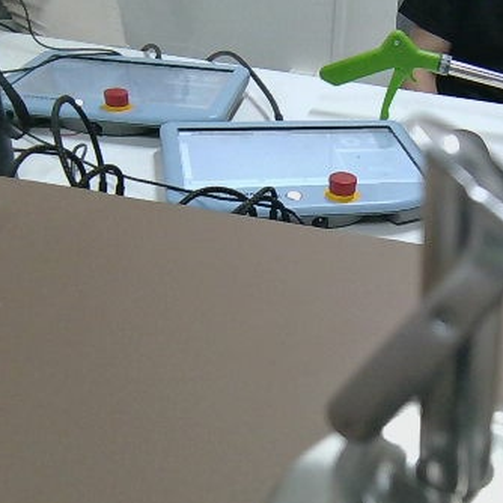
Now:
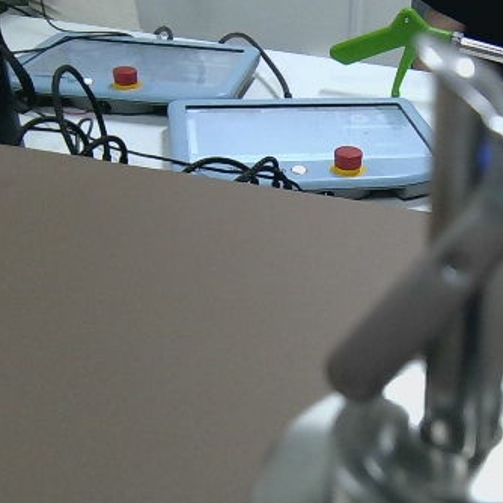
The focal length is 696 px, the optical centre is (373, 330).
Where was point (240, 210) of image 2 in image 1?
[241, 244]
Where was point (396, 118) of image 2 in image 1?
[387, 141]
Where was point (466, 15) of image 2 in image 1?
[451, 35]
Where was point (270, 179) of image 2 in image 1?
[268, 208]
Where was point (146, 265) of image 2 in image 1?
[152, 304]
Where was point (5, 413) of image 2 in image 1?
[19, 462]
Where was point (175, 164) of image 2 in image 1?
[170, 191]
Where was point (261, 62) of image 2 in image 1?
[250, 82]
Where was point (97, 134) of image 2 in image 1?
[93, 162]
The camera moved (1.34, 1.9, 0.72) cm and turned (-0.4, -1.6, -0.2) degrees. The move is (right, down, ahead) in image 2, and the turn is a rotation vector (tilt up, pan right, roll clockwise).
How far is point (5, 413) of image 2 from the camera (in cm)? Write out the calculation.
Match in image 1: (19, 462)
Lens distortion: small
Corrected for the turn = (19, 462) rotated by (0.4, 1.6, 0.2) degrees = (43, 454)
Disparity in y = 454 - 413 = 41 px
Pixels from centre = 454 - 330 = 124 px
Depth = (focal length * move down - pixels from centre * move ahead) / disparity = (696 * 1.9 - 124 * 0.72) / 41 = (1322.4 - 89.28) / 41 = 1233.12 / 41 = 30.1 cm
